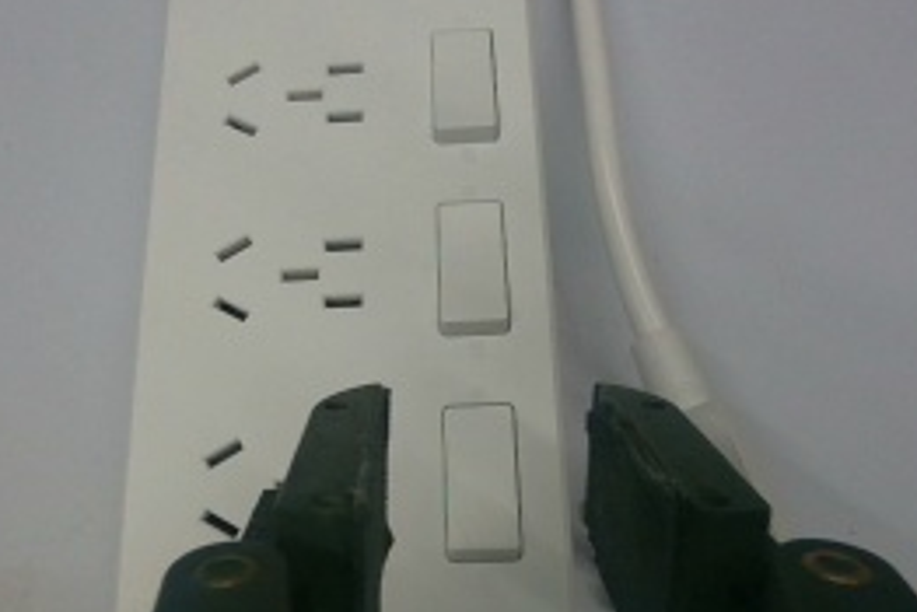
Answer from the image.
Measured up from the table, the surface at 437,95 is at 1.0 inches.
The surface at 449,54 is 1.0 inches above the table.
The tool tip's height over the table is 2.2 inches.
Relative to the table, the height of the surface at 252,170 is 0.9 inches.
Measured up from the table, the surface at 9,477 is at 0.0 inches.
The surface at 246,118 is 0.9 inches above the table.
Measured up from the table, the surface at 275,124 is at 0.9 inches.
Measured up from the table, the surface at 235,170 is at 0.9 inches.
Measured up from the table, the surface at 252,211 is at 0.9 inches.
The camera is 6.6 inches above the table.
